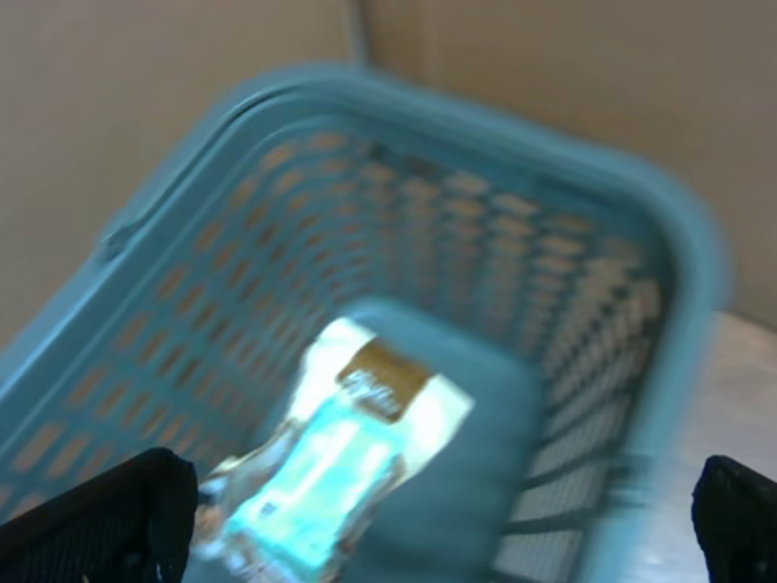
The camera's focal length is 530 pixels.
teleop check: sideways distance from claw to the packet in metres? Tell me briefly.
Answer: From here, 0.111 metres to the left.
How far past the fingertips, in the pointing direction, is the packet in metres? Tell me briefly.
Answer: The packet is 0.219 metres ahead.
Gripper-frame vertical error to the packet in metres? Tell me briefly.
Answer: A correction of 0.243 metres down.
